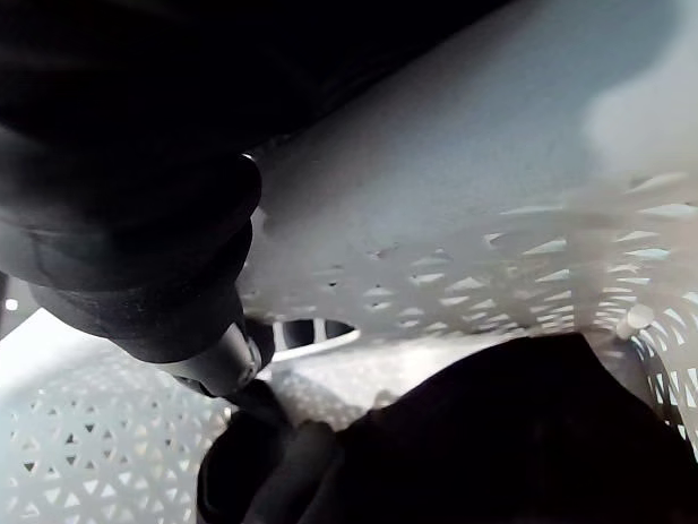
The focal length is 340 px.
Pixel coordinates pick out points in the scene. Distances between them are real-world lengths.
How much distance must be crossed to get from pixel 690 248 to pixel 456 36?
9.1 cm

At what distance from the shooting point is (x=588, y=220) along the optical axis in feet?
0.266

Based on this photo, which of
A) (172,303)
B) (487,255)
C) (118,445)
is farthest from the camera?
(118,445)

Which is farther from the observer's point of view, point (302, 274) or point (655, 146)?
point (302, 274)

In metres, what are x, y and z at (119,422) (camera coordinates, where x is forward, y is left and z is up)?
(0.181, 0.127, -0.089)

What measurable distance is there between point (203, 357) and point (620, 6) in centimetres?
9.7

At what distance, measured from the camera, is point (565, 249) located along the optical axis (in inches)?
3.55

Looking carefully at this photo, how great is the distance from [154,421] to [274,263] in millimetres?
173

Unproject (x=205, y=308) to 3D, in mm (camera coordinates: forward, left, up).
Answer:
(67, 29, -9)

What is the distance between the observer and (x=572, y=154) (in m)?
0.066

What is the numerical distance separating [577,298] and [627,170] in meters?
0.071

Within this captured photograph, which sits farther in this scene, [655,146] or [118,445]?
[118,445]

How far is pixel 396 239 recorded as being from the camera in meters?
0.079

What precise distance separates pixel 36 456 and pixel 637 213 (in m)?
0.244

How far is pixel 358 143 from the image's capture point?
0.065m

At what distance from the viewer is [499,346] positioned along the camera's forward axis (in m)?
0.200

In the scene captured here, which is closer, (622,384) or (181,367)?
(181,367)

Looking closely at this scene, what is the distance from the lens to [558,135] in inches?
2.47

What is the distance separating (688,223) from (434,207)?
2.57 inches

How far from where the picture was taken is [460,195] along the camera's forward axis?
0.234 ft

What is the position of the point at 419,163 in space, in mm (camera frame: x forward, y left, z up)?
(67, -13, 19)

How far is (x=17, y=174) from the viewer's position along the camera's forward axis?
37 millimetres

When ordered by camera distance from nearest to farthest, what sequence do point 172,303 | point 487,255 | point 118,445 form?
point 172,303 < point 487,255 < point 118,445
